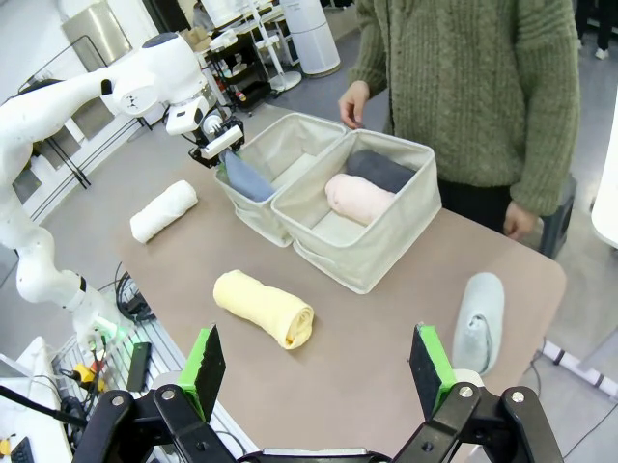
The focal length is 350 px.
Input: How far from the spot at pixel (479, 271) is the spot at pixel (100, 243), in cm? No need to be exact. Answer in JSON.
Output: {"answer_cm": 294}
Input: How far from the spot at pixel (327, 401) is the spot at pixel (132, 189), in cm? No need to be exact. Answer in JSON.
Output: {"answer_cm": 307}
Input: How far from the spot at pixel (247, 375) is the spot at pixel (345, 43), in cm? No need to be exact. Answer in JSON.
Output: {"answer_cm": 406}
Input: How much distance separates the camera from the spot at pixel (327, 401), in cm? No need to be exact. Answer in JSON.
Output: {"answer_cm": 55}
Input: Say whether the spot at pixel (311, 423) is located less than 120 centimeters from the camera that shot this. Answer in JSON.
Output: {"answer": true}
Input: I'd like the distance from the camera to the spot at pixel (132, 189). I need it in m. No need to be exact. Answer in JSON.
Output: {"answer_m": 3.00}
